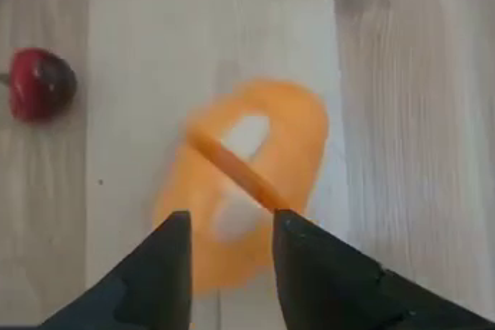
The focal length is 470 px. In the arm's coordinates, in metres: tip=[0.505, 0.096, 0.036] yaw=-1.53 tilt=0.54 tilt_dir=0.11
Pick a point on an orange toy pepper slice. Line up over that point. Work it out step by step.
Orange toy pepper slice: at (251, 167)
Going straight down, the gripper lands at: (232, 228)
Error right in the picture ~ 0.005 m
Error up in the picture ~ 0.016 m
Picture right, in the arm's axes = (cos(yaw), sin(yaw)) = (cos(-1.53), sin(-1.53)) = (0.041, -0.999)
Picture up, in the arm's axes = (-sin(yaw), cos(yaw)) = (0.999, 0.041)
Move = error right * picture right + error up * picture up = 0.005 * (0.041, -0.999) + 0.016 * (0.999, 0.041) = (0.016, -0.004) m
New position = tip + move = (0.505, 0.096) + (0.016, -0.004) = (0.521, 0.092) m
Length of the move = sqrt(0.016**2 + (-0.004)**2) = 0.016 m
Already lined up (within 0.02 m)? 0.016 < 0.02, so yes
